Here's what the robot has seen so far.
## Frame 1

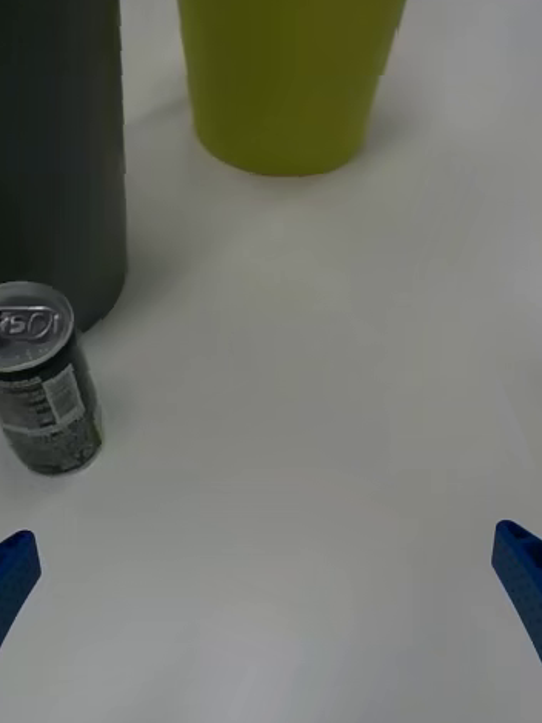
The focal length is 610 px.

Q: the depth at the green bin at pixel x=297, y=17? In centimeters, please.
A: 40.8 cm
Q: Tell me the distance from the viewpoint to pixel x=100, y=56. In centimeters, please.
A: 28.6 cm
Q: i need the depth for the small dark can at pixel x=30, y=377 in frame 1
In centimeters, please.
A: 27.0 cm
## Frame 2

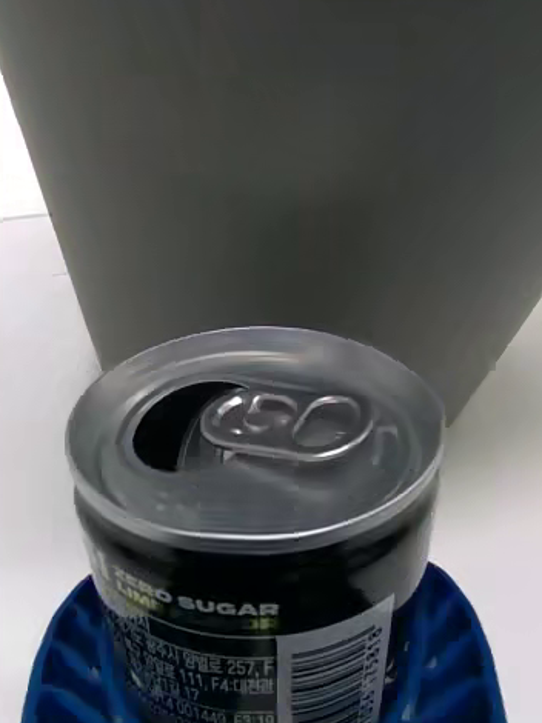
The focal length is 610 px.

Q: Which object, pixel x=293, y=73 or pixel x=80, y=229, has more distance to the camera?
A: Pixel x=80, y=229
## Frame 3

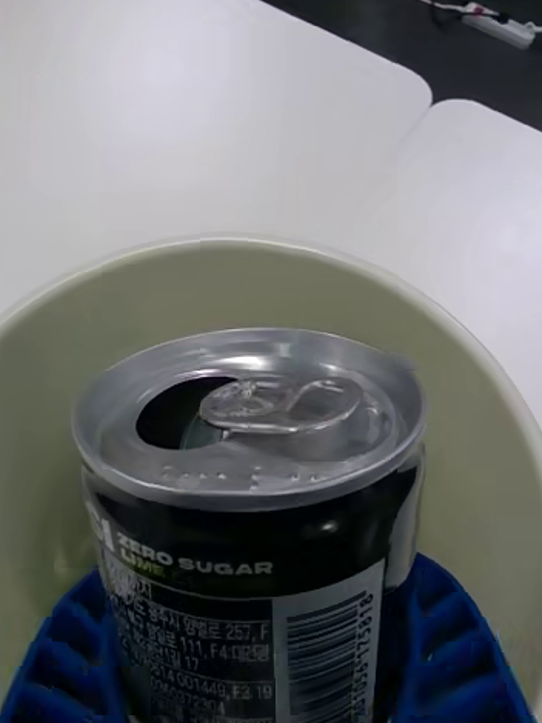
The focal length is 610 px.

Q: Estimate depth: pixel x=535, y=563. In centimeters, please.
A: 18.6 cm
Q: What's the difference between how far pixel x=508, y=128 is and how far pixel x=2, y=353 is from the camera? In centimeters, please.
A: 37.2 cm
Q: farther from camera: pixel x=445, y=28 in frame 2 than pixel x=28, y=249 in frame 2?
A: No
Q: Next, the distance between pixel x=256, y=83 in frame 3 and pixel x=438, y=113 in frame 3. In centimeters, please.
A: 17.8 cm
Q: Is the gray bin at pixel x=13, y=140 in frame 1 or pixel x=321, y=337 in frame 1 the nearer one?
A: The gray bin at pixel x=13, y=140 in frame 1
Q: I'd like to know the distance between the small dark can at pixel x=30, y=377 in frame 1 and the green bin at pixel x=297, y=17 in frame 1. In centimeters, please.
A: 30.2 cm
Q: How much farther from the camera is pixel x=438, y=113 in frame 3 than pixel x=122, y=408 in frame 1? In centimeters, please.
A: 21.3 cm
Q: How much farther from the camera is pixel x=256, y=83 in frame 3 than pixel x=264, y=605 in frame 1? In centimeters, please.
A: 28.4 cm
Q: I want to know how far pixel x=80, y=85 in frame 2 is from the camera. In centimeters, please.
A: 11.6 cm
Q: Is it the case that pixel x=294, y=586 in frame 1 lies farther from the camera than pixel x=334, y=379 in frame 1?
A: No
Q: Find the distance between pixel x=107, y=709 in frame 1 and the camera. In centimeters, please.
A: 27.7 cm
